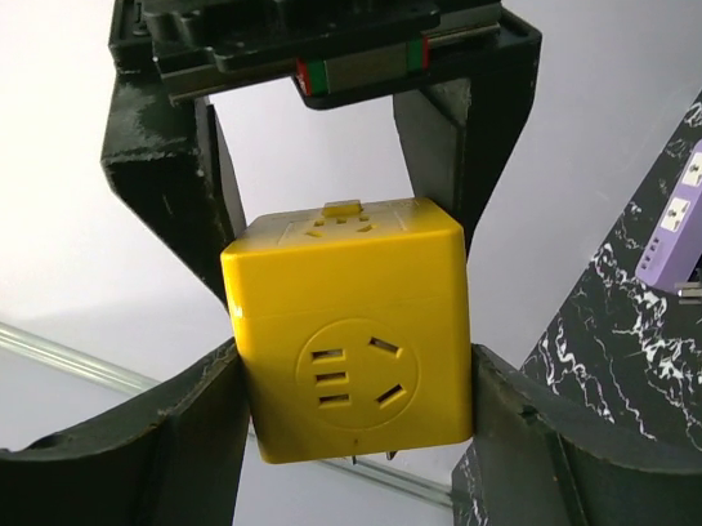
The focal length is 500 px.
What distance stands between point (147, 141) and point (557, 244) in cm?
72.1

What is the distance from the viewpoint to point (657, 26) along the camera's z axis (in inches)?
24.18

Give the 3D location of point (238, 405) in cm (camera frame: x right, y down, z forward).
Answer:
(-2.7, 3.5, 12.2)

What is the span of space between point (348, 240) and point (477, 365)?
4.7cm

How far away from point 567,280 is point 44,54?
825 millimetres

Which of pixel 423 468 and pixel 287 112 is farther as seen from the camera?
pixel 423 468

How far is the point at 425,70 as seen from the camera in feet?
0.389

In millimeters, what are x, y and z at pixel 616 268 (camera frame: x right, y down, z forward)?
(359, 8, 662)

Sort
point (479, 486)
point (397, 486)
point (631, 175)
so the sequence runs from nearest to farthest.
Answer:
point (631, 175) < point (479, 486) < point (397, 486)

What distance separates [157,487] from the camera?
77 millimetres

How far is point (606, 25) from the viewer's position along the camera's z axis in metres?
0.620

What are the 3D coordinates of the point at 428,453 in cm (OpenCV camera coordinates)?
(14.9, 36.5, 94.3)

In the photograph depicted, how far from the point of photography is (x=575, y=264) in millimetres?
753

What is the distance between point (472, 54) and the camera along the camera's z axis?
11.9 cm

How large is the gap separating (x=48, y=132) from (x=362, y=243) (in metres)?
0.809

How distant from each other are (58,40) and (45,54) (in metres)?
0.030

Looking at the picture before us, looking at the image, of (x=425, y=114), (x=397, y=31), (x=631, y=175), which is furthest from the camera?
(x=631, y=175)

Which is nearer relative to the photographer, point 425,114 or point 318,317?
point 318,317

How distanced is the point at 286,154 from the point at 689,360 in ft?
1.831

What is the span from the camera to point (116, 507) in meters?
0.065

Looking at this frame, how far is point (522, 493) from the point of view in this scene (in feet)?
0.303

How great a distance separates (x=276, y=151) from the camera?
0.734 m

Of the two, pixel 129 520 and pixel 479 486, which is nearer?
pixel 129 520
